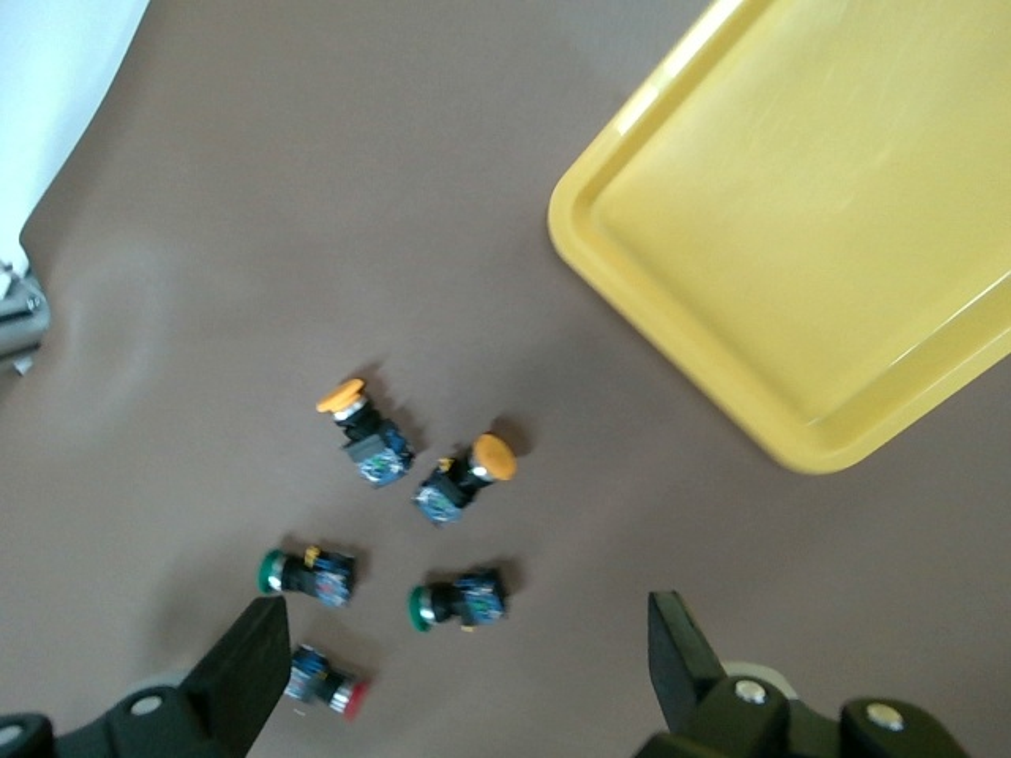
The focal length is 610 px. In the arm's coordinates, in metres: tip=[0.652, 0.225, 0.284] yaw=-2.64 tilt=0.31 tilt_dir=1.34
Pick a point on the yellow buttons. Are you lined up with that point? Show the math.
Yellow buttons: at (360, 427)
Spot straight below the gripper: (575, 330)
Gap right in the picture ~ -0.155 m
Gap up in the picture ~ -0.075 m
Picture right, in the arm's axes = (cos(yaw), sin(yaw)) = (cos(-2.64), sin(-2.64)) = (-0.877, -0.481)
Picture up, in the arm's axes = (-sin(yaw), cos(yaw)) = (0.481, -0.877)
Move = gap right * picture right + gap up * picture up = -0.155 * (-0.877, -0.481) + (-0.075) * (0.481, -0.877) = (0.100, 0.140) m
Goal = tip + move = (0.652, 0.225) + (0.100, 0.140) = (0.752, 0.365) m
Distance to move = sqrt(0.100**2 + 0.140**2) = 0.172 m
Lined up (within 0.02 m)? 0.172 >= 0.02, so no
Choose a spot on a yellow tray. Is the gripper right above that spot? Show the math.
Yellow tray: at (822, 207)
Spot straight below the gripper: (575, 330)
Gap right in the picture ~ 0.148 m
Gap up in the picture ~ 0.084 m
Picture right, in the arm's axes = (cos(yaw), sin(yaw)) = (cos(-2.64), sin(-2.64)) = (-0.877, -0.481)
Picture up, in the arm's axes = (-sin(yaw), cos(yaw)) = (0.481, -0.877)
Move = gap right * picture right + gap up * picture up = 0.148 * (-0.877, -0.481) + 0.084 * (0.481, -0.877) = (-0.089, -0.145) m
Goal = tip + move = (0.652, 0.225) + (-0.089, -0.145) = (0.563, 0.080) m
Distance to move = sqrt((-0.089)**2 + (-0.145)**2) = 0.170 m
Lined up (within 0.02 m)? 0.170 >= 0.02, so no
